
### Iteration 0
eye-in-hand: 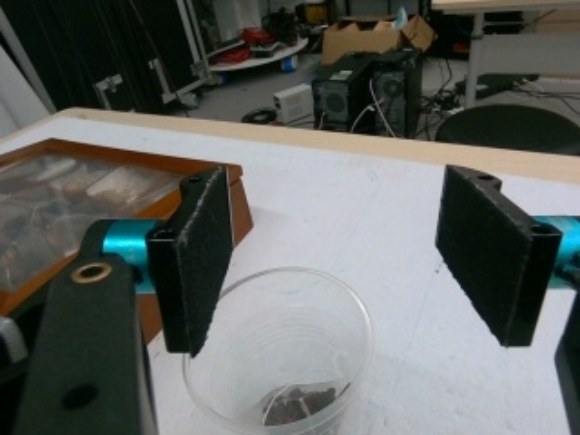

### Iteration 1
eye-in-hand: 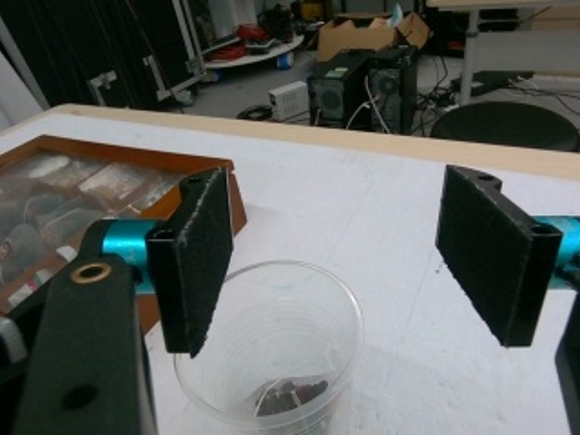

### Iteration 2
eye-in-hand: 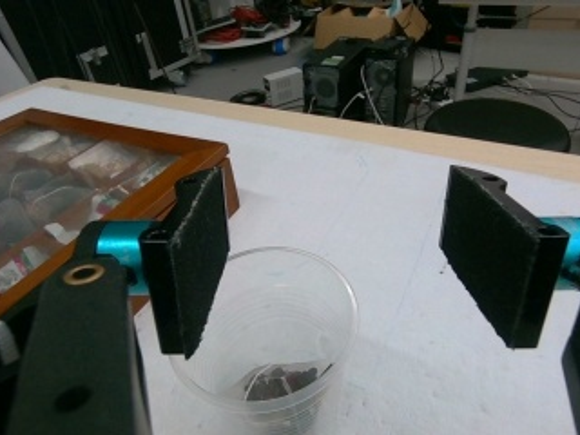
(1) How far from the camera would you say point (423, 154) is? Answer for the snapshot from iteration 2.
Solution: 38.6 centimeters
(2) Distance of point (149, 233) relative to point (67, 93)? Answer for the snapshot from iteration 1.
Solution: 203.8 centimeters
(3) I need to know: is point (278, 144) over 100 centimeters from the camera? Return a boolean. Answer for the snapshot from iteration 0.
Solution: False
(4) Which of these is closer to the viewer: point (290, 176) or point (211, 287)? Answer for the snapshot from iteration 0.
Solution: Point (211, 287)
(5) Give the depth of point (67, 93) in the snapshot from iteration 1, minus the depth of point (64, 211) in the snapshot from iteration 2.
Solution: 150.4 centimeters
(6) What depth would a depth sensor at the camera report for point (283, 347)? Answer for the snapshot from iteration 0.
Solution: 18.5 centimeters
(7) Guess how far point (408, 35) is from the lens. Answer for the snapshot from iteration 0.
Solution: 227.8 centimeters
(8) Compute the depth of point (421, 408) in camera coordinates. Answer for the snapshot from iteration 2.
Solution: 20.0 centimeters
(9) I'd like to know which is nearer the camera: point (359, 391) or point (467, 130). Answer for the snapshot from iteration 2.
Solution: Point (359, 391)
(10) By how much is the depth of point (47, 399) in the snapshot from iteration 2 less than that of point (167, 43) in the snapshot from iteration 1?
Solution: 225.2 centimeters
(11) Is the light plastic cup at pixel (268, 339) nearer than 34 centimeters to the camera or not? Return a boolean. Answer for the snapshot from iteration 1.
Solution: True
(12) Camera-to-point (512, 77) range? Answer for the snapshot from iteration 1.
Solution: 207.8 centimeters
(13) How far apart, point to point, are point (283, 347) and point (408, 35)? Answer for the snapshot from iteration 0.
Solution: 248.0 centimeters
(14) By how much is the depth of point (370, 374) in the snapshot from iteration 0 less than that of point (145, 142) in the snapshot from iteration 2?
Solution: 12.1 centimeters
